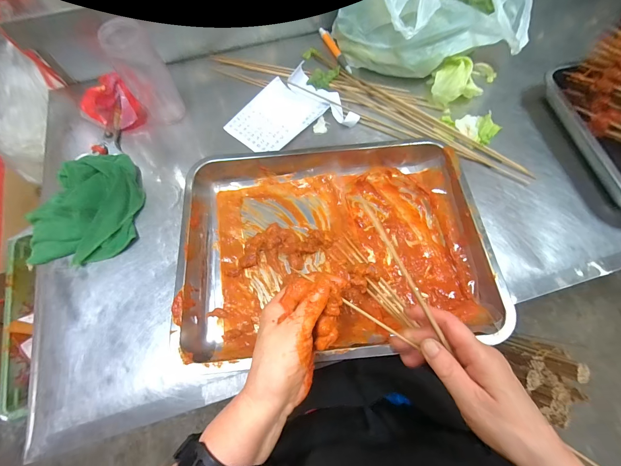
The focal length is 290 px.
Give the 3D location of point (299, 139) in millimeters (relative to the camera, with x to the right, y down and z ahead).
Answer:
(-18, -158, 491)

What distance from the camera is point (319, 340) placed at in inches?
10.69

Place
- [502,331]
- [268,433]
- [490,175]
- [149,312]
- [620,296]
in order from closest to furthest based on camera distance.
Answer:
[268,433]
[502,331]
[149,312]
[490,175]
[620,296]

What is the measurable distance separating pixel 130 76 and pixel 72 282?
31.0 cm

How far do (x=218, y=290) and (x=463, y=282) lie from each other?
32.4 cm

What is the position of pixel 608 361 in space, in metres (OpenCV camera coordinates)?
(0.953, 0.411, 0.932)

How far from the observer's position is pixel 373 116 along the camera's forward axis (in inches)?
19.95

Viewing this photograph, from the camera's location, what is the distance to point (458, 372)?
238mm

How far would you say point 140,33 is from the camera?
40.9cm

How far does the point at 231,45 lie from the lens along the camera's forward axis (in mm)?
577

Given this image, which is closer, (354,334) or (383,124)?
(354,334)

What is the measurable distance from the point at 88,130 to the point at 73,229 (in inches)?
7.95

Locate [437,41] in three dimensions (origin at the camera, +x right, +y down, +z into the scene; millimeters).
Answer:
(216, -328, 497)

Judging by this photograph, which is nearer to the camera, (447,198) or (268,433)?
(268,433)

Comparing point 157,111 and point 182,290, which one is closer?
point 182,290

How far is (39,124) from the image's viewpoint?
1.783ft

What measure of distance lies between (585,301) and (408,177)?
3.415 feet

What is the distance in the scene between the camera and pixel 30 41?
470 millimetres

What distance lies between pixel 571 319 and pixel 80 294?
135.8 cm

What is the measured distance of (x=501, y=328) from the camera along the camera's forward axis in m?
0.325

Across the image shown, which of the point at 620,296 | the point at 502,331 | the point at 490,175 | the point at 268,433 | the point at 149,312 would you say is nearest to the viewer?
the point at 268,433

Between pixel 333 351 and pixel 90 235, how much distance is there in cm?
36.7

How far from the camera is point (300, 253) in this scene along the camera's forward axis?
0.407 metres
